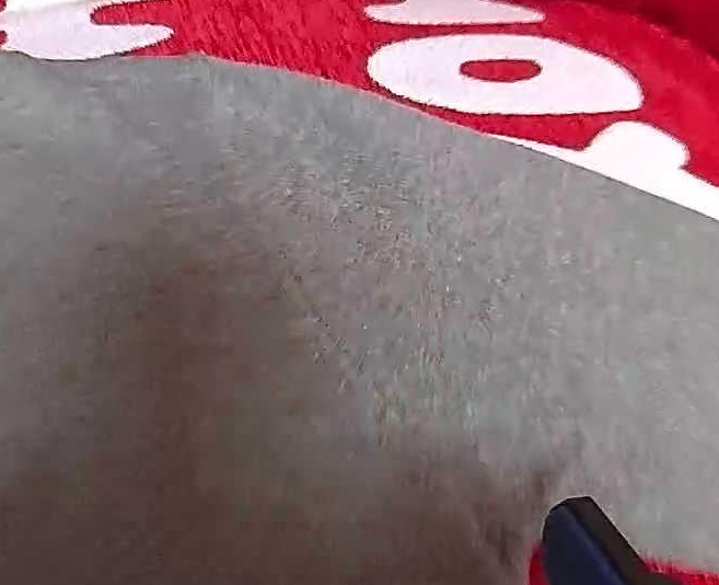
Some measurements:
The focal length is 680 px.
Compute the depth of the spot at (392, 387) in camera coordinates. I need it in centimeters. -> 17.2 cm
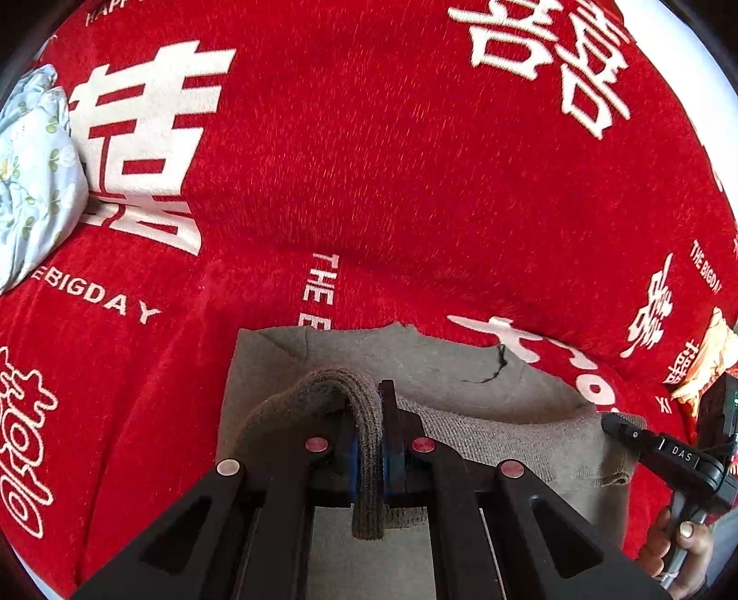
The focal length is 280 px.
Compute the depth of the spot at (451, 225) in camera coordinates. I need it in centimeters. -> 26.4 cm
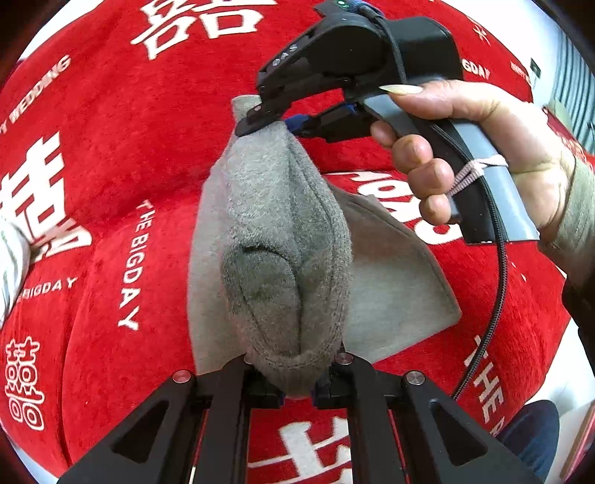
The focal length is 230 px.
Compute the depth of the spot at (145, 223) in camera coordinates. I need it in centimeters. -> 35.6 cm
